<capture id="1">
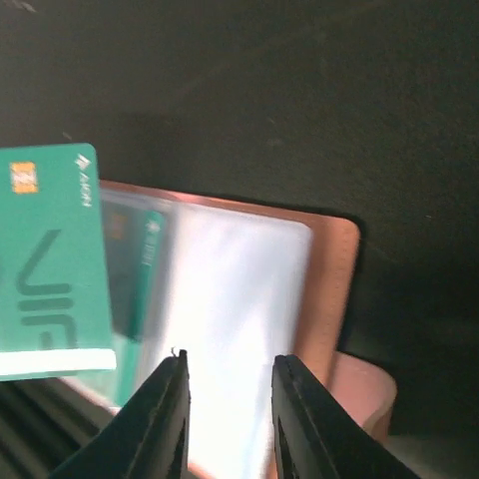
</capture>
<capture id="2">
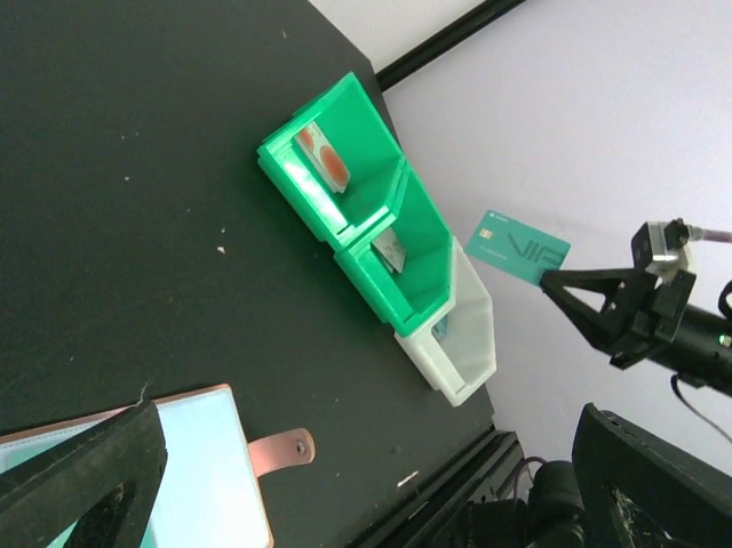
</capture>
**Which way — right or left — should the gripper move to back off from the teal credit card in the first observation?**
right

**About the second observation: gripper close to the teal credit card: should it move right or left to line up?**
right

